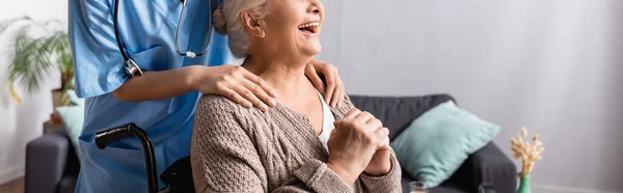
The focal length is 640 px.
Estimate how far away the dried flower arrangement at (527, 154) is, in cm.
259.4
